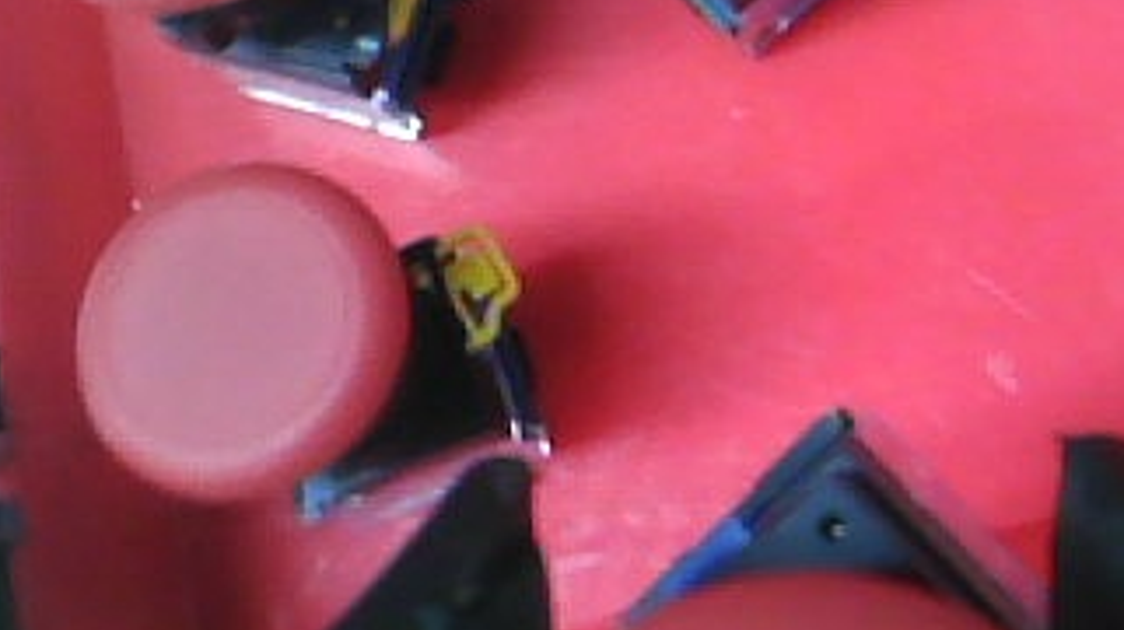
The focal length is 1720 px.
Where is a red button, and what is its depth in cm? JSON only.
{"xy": [243, 330], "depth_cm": 19.6}
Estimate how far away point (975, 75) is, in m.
0.28
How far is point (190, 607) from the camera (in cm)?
25.9
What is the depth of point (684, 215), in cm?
27.5
